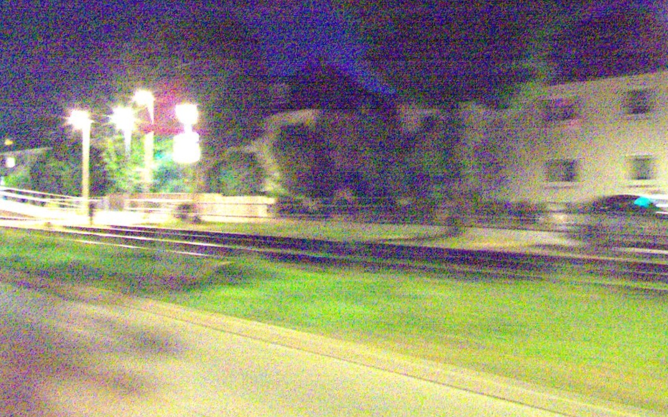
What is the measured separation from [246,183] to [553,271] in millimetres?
27435

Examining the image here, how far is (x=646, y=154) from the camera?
26.5 metres

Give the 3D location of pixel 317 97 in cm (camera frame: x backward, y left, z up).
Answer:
(-4148, 110, 724)

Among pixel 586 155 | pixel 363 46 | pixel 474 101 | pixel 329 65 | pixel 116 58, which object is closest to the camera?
pixel 474 101

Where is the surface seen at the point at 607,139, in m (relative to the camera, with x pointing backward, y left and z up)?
(-27.48, -12.49, 3.08)

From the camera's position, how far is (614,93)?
27189mm

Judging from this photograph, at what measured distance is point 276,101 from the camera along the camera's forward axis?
44210 mm

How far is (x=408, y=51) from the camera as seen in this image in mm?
20654

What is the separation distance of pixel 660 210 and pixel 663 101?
16.0m

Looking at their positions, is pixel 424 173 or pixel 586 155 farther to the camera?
pixel 586 155

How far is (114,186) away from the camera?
4436 centimetres

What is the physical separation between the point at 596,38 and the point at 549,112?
4.84 meters

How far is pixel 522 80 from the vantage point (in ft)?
53.6

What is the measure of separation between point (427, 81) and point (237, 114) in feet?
82.5

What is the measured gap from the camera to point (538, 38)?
16312 mm

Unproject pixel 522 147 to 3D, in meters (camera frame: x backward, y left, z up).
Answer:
(-30.38, -9.43, 2.97)

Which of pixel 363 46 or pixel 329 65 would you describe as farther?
pixel 329 65

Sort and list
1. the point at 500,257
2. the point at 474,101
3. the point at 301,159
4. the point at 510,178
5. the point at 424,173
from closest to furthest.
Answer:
the point at 500,257, the point at 474,101, the point at 424,173, the point at 510,178, the point at 301,159

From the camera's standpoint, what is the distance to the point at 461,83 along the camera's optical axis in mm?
17056

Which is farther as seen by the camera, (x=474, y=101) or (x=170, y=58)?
(x=170, y=58)

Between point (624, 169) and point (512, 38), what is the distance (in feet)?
43.1

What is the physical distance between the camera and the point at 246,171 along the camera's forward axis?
121 feet

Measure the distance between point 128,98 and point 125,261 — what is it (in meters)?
25.7
